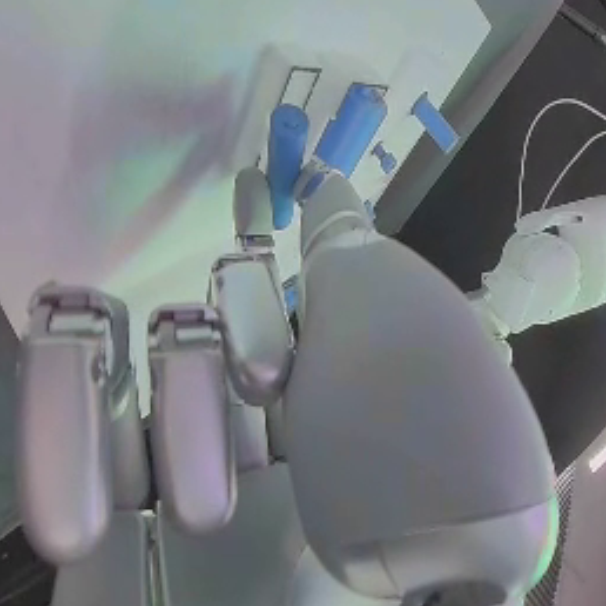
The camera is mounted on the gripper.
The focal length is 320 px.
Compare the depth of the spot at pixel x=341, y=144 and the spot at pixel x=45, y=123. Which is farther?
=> the spot at pixel x=341, y=144
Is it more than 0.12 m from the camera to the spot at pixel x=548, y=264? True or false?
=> true
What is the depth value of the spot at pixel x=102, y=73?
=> approx. 0.070 m
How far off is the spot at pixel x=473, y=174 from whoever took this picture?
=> approx. 0.640 m
